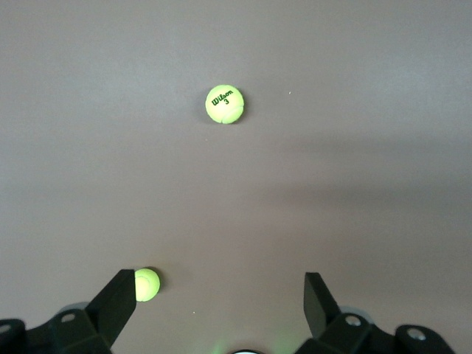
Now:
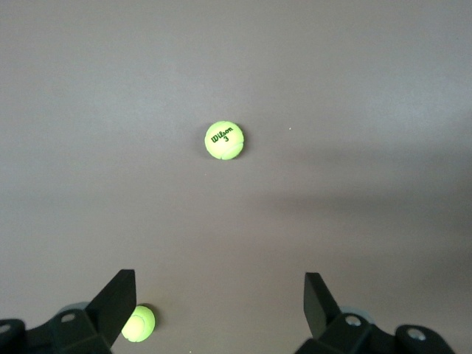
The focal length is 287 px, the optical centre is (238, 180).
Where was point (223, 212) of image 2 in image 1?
[224, 176]
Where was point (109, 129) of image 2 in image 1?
[111, 95]
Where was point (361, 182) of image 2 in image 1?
[359, 146]
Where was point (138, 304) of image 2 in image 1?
[143, 267]
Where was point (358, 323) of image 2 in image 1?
on the gripper
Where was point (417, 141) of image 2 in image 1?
[416, 104]
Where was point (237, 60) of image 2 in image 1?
[237, 23]
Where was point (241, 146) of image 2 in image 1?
[241, 109]
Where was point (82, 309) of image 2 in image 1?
on the gripper
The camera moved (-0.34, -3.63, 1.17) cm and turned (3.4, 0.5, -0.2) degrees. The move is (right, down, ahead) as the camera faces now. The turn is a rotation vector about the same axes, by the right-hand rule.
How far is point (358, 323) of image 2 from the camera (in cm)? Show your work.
Same point in image 1: it moves with the camera, so can't triangulate
Depth ≈ 10.2 cm
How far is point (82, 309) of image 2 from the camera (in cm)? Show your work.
Same point in image 1: it moves with the camera, so can't triangulate
Depth ≈ 11.6 cm
